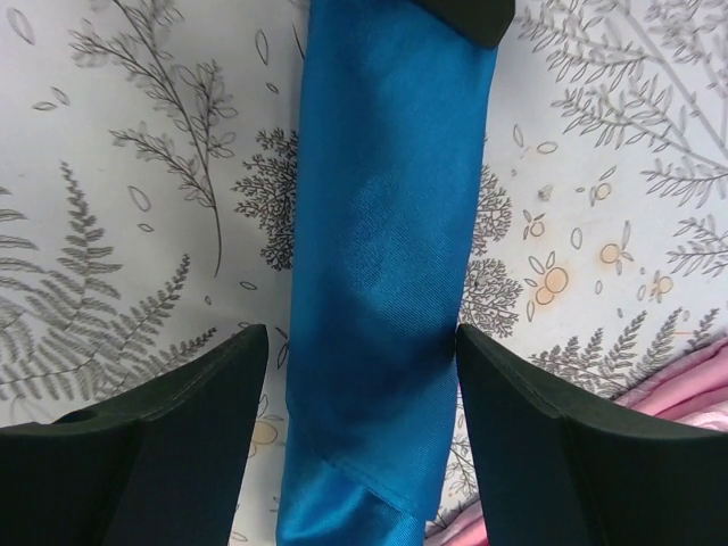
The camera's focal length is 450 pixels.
1. Depth to the spot at pixel (189, 59), please.
(A) 0.020 m
(B) 0.037 m
(C) 0.127 m
(D) 0.068 m
C
2. is the spot at pixel (108, 333) further away than 0.3 m from cam
(A) No
(B) Yes
A
3. Estimate the camera's range to the spot at pixel (354, 489).
(A) 0.035 m
(B) 0.156 m
(C) 0.017 m
(D) 0.074 m
B
